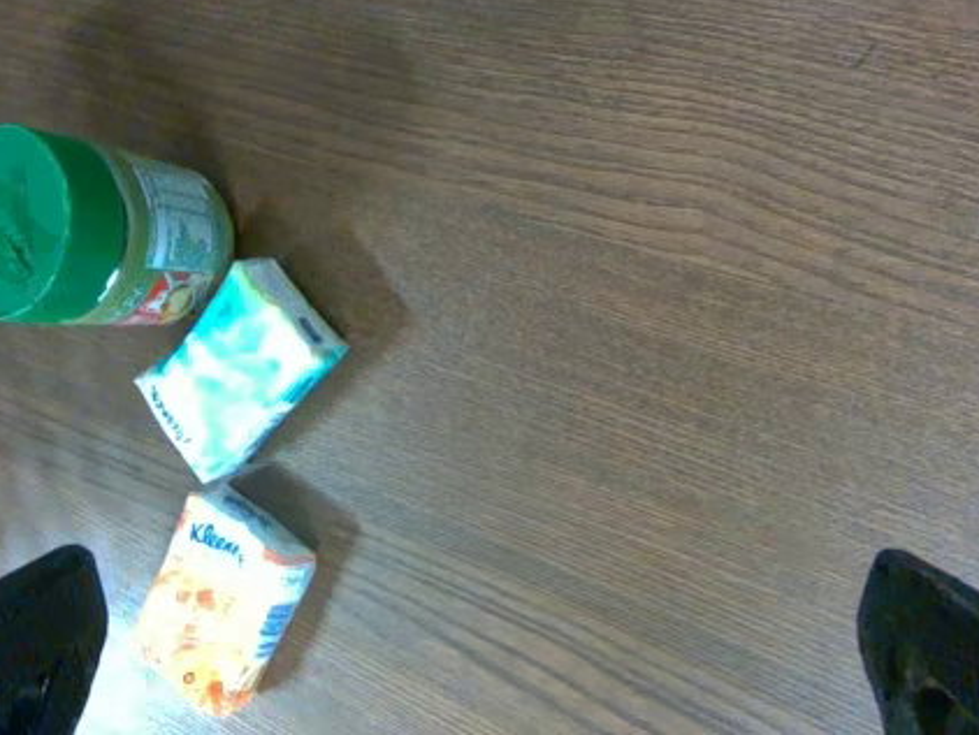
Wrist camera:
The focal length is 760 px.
1. Suppose the image were accidentally flipped left-to-right. On which side of centre would the green lid located at (28, 221) then be, right or left?
right
2. If a vertical crop line were drawn between the teal packet located at (260, 351) and the jar located at (80, 228), which side, right or left, should you keep to retain the jar located at (80, 228)?
left
3. In a horizontally flipped copy of this image, which side of the green lid located at (28, 221) would the teal packet located at (260, 351) be on, right or left?
left
4. Reading the picture as a north-up map, is the teal packet located at (260, 351) further north than the jar located at (80, 228)?
no
5. If a hand at the photo's centre reaches for the jar located at (80, 228), does it go left or right?
left
